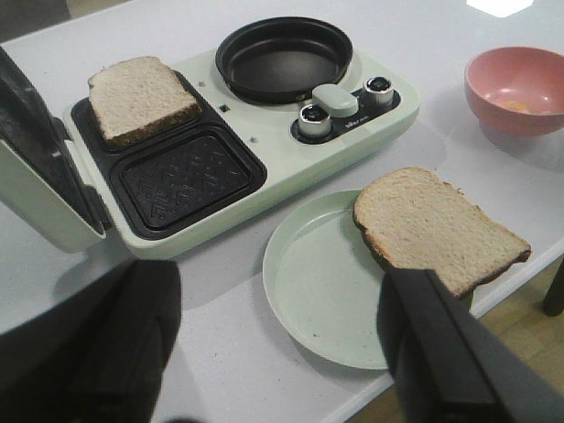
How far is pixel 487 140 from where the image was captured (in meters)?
0.528

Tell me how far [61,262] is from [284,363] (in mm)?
251

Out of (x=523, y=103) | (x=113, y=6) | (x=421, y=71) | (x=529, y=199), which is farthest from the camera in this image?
(x=113, y=6)

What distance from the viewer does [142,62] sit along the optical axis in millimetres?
554

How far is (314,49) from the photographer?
57.9 cm

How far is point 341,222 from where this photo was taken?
46.4 cm

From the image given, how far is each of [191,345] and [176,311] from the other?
305mm

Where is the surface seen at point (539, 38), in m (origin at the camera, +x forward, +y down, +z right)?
(0.651, -0.253, 0.378)

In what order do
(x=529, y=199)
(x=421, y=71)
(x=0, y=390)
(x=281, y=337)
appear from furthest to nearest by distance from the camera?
(x=421, y=71) → (x=529, y=199) → (x=281, y=337) → (x=0, y=390)

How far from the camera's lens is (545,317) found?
1188 millimetres

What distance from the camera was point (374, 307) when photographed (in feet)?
1.326

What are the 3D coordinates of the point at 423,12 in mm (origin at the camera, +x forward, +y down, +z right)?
(725, -326, 231)

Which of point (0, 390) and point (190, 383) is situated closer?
point (0, 390)

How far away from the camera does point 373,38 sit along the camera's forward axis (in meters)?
0.686

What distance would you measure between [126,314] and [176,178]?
1.205 ft

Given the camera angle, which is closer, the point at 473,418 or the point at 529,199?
the point at 473,418

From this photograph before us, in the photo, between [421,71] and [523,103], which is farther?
[421,71]

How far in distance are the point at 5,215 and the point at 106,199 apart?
164 mm

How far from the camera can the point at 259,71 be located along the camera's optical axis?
559 millimetres

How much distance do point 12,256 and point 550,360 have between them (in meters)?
1.178

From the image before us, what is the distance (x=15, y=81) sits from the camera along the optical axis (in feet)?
1.446

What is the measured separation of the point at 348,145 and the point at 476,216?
13.9cm

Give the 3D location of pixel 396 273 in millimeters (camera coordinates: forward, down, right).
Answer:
(107, 15, 27)
